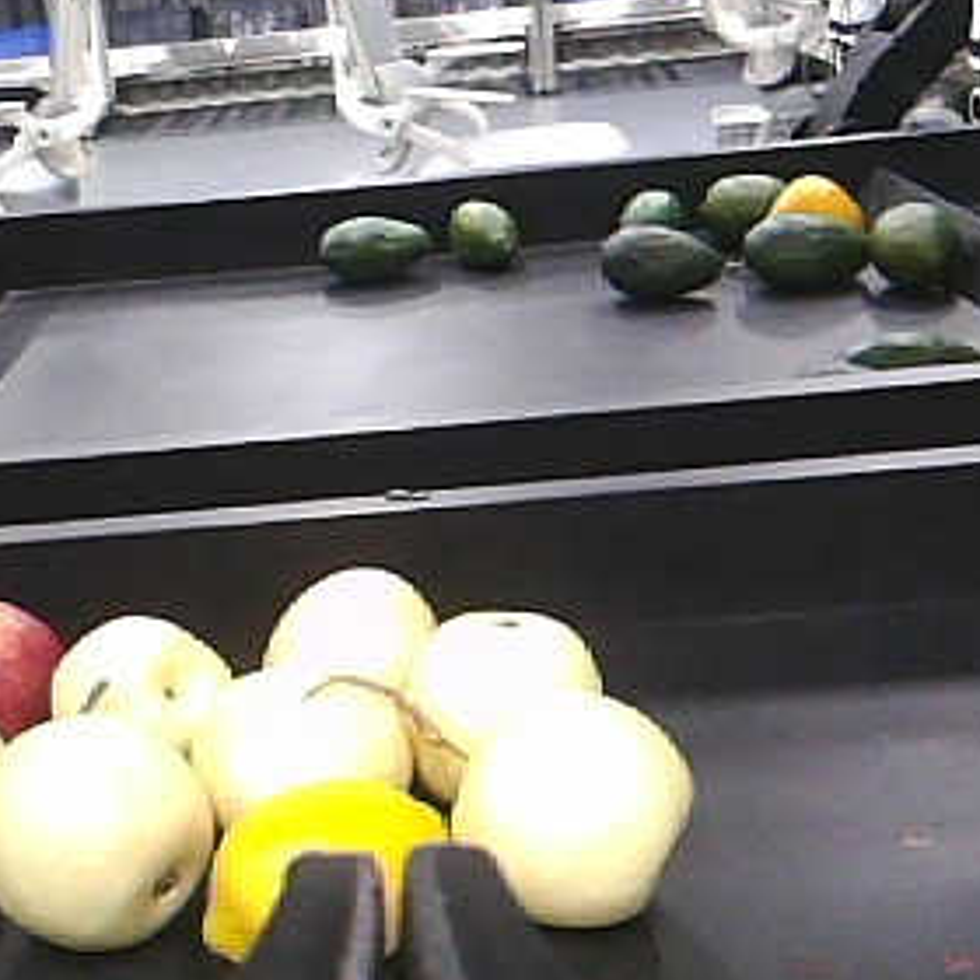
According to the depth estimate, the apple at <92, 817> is 59.9cm from the camera.
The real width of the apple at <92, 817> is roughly 8.2cm.
